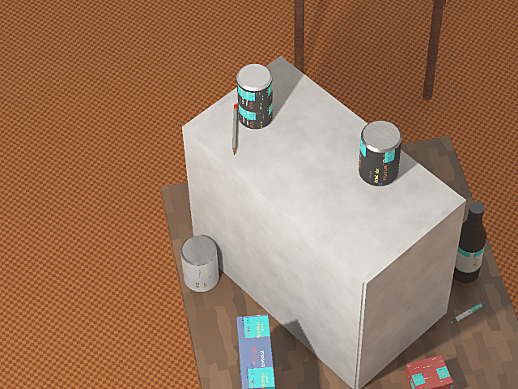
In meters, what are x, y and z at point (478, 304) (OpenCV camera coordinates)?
(0.455, 0.227, 2.807)

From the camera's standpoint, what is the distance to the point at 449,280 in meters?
2.696

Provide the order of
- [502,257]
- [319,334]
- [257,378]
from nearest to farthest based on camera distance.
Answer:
[257,378] < [319,334] < [502,257]

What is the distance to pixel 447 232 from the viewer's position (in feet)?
8.275

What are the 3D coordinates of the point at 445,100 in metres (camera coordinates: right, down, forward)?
(0.544, -0.272, 3.950)

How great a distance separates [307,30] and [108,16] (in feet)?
2.020

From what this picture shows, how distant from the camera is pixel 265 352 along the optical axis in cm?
253.7

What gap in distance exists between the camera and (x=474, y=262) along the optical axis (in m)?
2.789

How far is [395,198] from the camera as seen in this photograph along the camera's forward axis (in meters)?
2.490

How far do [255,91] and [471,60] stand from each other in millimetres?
1682

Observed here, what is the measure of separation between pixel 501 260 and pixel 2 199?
138.0cm

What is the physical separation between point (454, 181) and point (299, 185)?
61.0 cm

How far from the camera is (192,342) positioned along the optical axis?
9.119 ft

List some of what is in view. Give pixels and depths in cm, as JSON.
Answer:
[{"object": "can", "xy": [380, 153], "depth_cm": 242.3}, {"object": "bottle", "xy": [471, 245], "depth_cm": 273.6}]

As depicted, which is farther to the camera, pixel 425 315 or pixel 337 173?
pixel 425 315

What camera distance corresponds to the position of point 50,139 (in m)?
3.895

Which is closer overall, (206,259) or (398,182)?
(398,182)

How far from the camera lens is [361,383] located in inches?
106.01
